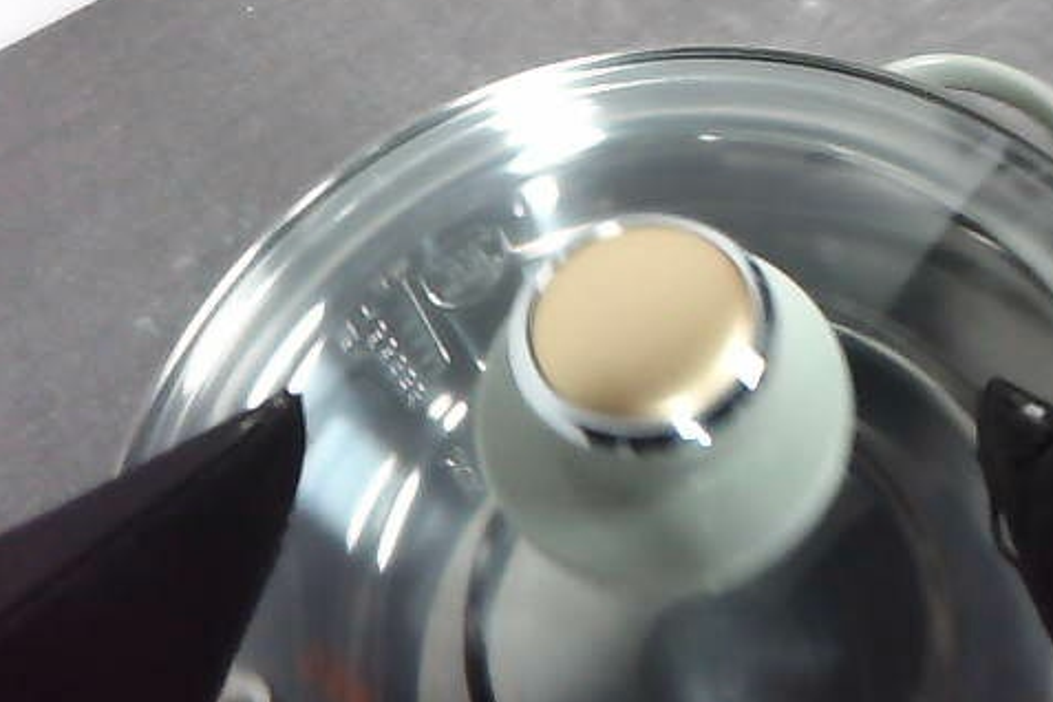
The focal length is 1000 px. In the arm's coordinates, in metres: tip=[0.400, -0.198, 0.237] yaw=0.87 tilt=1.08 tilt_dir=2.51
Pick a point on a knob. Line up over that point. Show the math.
Knob: at (658, 405)
Going straight down, the gripper lands at: (685, 569)
Error right in the picture ~ -0.001 m
Error up in the picture ~ 0.018 m
Picture right, in the arm's axes = (cos(yaw), sin(yaw)) = (cos(0.87), sin(0.87)) = (0.645, 0.764)
Picture up, in the arm's axes = (-sin(yaw), cos(yaw)) = (-0.764, 0.645)
Move = error right * picture right + error up * picture up = -0.001 * (0.645, 0.764) + 0.018 * (-0.764, 0.645) = (-0.014, 0.011) m
Target = tip + move = (0.400, -0.198) + (-0.014, 0.011) = (0.386, -0.187) m
Length of the move = sqrt((-0.014)**2 + 0.011**2) = 0.018 m
Lined up before moving (within 0.02 m)? 0.018 < 0.02, so yes
